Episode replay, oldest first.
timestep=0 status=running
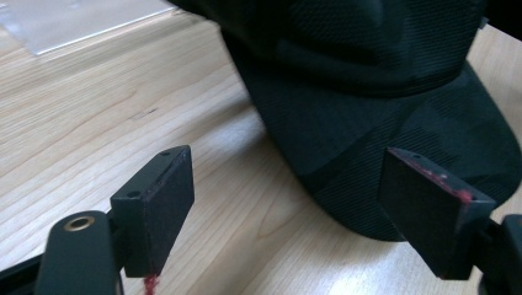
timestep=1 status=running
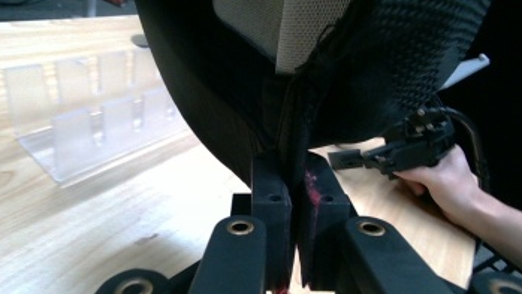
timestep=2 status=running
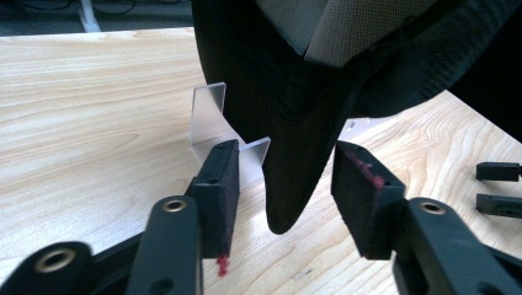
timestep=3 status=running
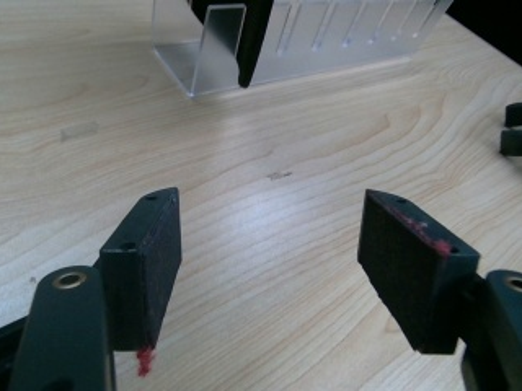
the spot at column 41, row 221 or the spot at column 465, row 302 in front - The spot at column 465, row 302
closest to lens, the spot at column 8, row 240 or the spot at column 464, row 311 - The spot at column 464, row 311
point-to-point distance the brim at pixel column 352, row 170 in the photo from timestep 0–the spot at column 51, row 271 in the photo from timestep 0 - 0.133m
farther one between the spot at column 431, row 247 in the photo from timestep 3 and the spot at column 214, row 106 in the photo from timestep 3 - The spot at column 214, row 106 in the photo from timestep 3
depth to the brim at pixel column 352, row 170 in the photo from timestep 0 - 0.146m
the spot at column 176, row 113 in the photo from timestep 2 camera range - 0.273m
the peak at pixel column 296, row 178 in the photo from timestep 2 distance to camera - 0.129m
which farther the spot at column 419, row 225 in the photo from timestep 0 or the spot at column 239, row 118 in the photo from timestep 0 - The spot at column 239, row 118 in the photo from timestep 0
